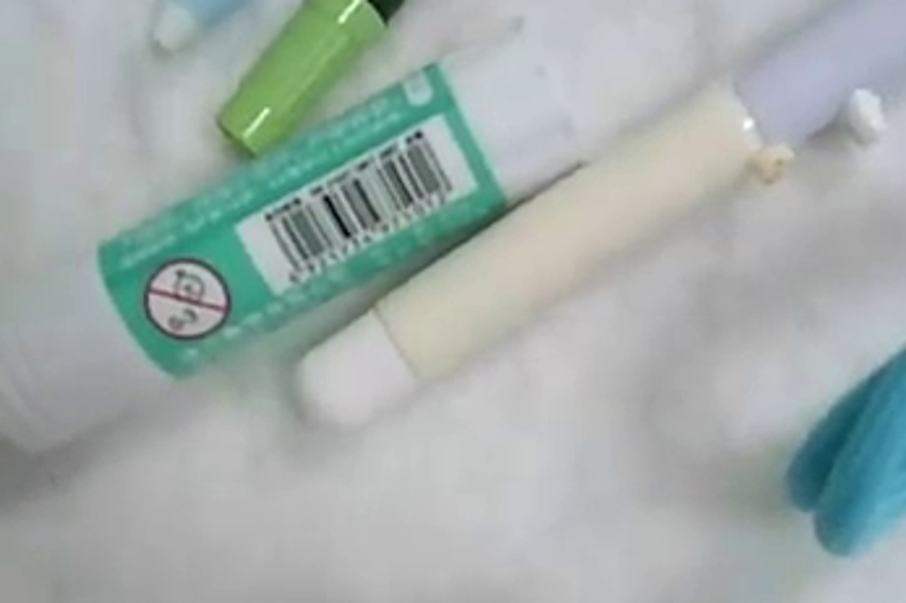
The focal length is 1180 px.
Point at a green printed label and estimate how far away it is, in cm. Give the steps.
Pixel: (379, 186)
Edges: (129, 324), (473, 137)
Span in pixels = √((473 − 129)² + (324 − 137)²) = 392 px
Actual span ≈ 4.8 cm
Distance = focal length × actual span / span in pixels = 1180 × 4.8 / 392 = 14.4 cm
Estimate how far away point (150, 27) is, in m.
0.169
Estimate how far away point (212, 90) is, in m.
0.165
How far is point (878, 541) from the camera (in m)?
0.137
